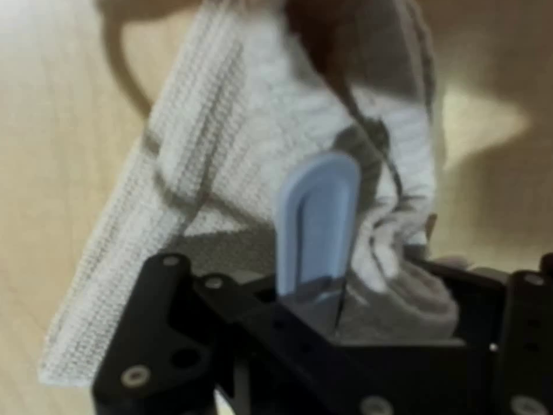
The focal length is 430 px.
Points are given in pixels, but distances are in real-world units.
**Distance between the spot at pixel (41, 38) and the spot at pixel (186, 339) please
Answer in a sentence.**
They're about 9.7 cm apart.

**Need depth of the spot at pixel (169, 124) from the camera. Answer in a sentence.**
I'd estimate 13.0 cm.

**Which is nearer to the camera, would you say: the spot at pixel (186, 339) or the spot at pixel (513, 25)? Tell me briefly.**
Going with the spot at pixel (186, 339).

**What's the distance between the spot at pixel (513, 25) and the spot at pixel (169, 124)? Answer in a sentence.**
The distance is about 11.4 cm.

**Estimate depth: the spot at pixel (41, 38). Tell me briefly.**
Estimated at 12.5 cm.

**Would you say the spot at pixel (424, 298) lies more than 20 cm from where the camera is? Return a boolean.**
False

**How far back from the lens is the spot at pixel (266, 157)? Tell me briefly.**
About 13.3 cm from the camera.

